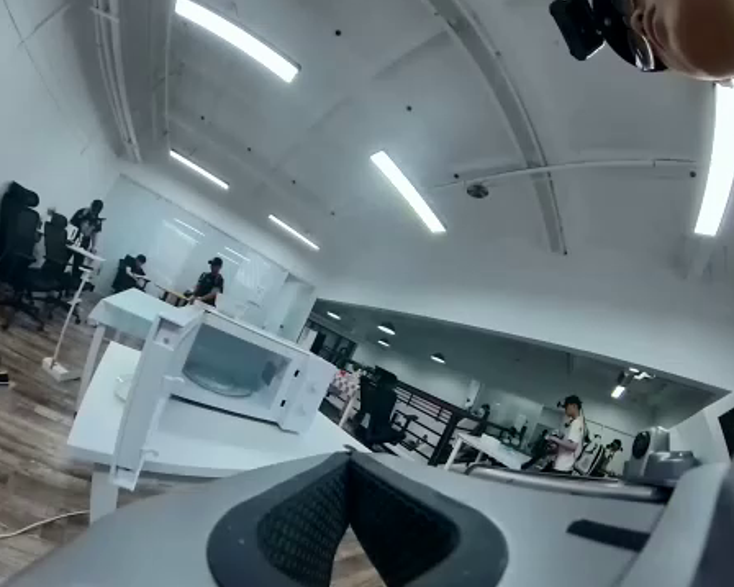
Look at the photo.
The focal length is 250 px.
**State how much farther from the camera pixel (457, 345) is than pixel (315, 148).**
By about 1.38 metres.

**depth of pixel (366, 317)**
About 6.02 metres from the camera.

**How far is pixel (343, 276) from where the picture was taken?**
Roughly 5.99 metres from the viewpoint.

